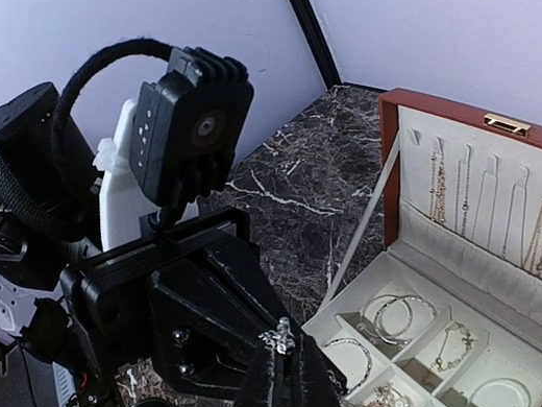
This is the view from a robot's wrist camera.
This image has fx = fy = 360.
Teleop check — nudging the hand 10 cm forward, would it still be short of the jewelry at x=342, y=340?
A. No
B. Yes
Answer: B
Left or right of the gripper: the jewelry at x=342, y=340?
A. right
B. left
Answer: A
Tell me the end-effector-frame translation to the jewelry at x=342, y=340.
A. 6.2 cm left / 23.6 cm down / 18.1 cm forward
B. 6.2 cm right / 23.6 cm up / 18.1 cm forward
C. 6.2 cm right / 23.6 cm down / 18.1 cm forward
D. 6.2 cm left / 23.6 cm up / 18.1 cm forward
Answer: C
